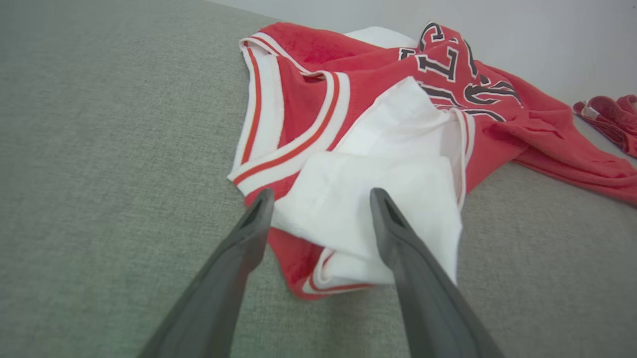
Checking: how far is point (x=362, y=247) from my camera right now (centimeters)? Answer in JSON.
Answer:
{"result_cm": 9}
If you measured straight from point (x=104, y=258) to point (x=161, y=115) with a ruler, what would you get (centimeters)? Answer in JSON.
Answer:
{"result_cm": 8}
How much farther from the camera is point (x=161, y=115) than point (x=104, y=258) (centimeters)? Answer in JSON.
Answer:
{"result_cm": 4}
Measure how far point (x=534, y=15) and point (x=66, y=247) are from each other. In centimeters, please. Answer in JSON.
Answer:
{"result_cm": 76}
